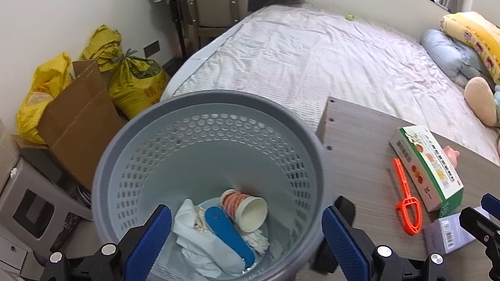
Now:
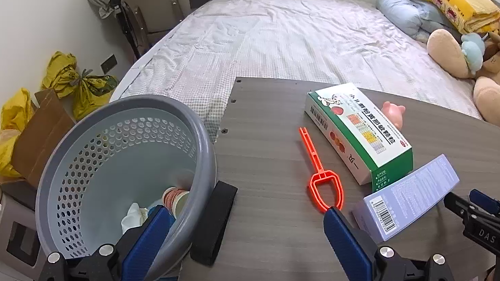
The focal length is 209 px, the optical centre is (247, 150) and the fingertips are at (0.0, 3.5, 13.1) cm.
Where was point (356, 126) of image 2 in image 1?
[432, 164]
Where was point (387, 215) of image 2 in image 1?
[450, 235]
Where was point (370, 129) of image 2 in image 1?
[440, 168]
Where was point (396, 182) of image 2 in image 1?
[455, 213]
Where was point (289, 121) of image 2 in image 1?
[379, 149]
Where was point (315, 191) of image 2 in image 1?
[405, 213]
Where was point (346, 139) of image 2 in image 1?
[426, 173]
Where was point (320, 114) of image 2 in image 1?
[406, 148]
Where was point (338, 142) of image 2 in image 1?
[418, 175]
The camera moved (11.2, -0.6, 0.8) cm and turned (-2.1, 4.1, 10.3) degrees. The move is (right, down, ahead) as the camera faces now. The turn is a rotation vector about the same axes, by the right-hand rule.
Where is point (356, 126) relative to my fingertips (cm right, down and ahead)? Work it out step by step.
In image 1: (432, 164)
Lens distortion: too large to triangulate
Depth ≈ 20.7 cm
Right of the camera ≈ 12.1 cm
Down from the camera ≈ -2.7 cm
From the fingertips = (right, down, depth) - fingertips = (12.1, -2.7, 20.7) - (0.0, 3.5, 13.1) = (12.1, -6.2, 7.6) cm
Between the fingers? no
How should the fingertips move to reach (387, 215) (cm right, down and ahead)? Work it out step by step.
In image 1: (450, 235)
Lens distortion: too large to triangulate
Depth ≈ 14.3 cm
Right of the camera ≈ 12.0 cm
Down from the camera ≈ 5.5 cm
From the fingertips = (right, down, depth) - fingertips = (12.0, 5.5, 14.3) - (0.0, 3.5, 13.1) = (12.0, 2.0, 1.2) cm
Between the fingers? no
